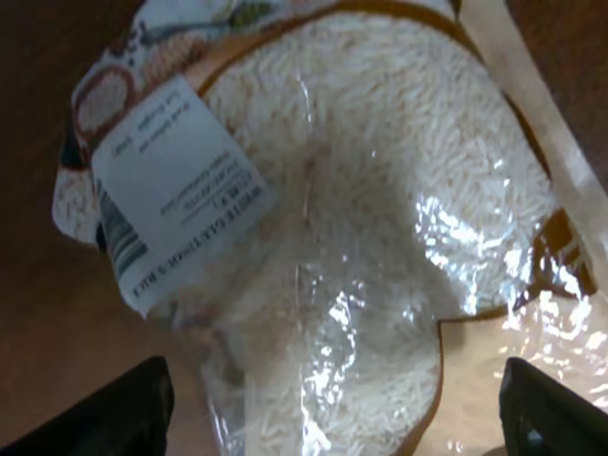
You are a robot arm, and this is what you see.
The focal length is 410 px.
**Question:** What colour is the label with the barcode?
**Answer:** White

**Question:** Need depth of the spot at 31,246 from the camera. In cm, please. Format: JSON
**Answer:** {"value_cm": 14.5}

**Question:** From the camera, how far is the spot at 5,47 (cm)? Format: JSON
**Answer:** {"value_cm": 13.3}

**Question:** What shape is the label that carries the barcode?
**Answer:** The label is roughly rectangular.

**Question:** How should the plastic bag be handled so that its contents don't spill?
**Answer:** Grip gently and avoid tearing the plastic

